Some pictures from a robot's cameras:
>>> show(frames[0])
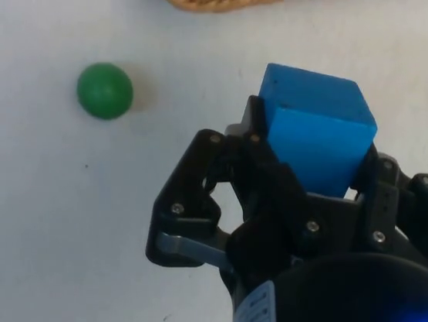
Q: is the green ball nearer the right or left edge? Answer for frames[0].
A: left
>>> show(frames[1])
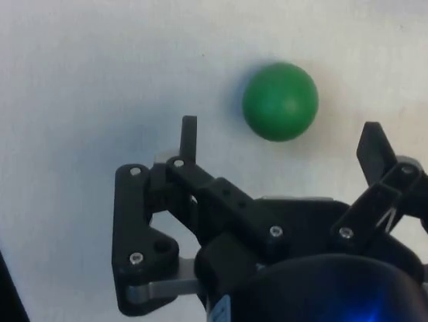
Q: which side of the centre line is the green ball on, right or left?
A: right
